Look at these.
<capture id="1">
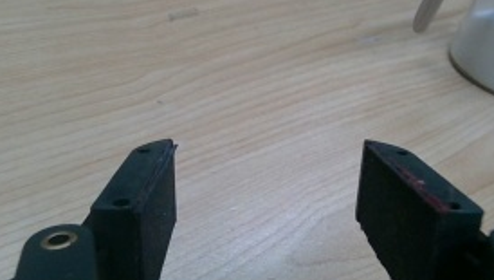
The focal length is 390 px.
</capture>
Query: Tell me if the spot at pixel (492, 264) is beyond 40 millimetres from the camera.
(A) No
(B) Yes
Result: B
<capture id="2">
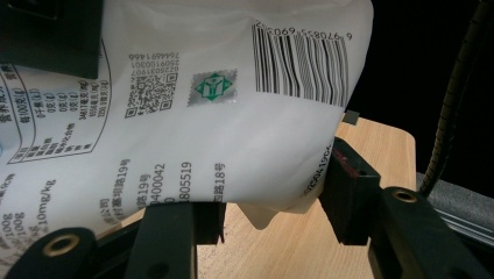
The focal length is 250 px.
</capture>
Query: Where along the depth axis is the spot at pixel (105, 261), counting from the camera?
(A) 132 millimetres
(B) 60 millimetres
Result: B
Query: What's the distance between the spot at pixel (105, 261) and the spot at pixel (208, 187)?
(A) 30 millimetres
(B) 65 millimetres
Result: A
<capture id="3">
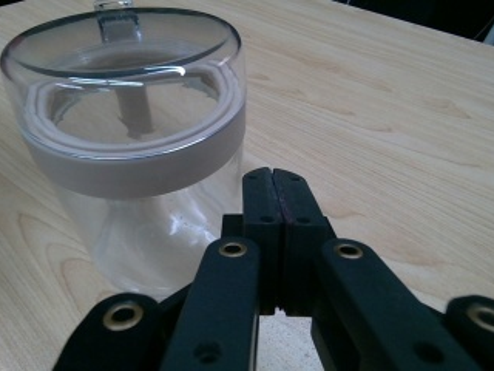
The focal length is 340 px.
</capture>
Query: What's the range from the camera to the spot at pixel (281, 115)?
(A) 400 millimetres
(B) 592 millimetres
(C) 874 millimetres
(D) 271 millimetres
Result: D
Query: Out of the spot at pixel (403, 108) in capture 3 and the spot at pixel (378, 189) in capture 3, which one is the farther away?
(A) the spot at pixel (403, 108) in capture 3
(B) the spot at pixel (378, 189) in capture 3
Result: A
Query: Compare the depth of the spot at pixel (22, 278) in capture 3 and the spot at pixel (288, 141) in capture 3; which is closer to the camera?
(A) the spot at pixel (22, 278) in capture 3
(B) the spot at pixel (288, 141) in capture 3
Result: A
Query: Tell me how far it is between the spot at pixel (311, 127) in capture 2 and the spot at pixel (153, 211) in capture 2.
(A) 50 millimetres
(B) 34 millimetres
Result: A
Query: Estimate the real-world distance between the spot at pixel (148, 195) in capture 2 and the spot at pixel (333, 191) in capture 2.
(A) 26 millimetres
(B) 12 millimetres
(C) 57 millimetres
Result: C
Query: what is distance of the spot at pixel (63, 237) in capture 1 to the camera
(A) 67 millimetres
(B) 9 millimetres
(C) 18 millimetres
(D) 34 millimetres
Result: A
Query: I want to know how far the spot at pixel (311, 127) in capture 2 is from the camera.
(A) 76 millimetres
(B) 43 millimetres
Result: A
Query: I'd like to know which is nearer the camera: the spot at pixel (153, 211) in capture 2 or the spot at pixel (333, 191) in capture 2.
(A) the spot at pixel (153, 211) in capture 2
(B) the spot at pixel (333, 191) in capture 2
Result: A
